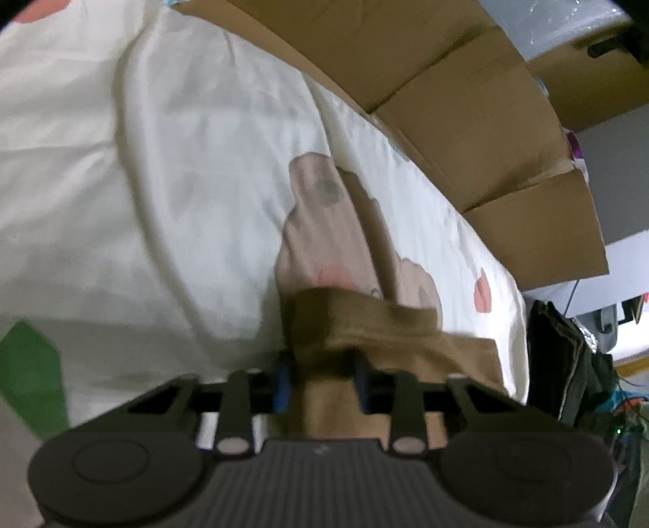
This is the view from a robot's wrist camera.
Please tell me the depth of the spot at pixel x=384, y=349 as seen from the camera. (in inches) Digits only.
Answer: 6.1
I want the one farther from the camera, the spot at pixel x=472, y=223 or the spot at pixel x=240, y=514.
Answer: spot at pixel x=472, y=223
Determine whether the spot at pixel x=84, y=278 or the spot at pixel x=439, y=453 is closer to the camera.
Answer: spot at pixel x=439, y=453
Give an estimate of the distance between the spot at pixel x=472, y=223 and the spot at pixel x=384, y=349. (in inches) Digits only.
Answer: 14.2
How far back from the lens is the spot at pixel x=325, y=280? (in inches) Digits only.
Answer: 6.6
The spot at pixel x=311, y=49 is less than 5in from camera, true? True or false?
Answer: False
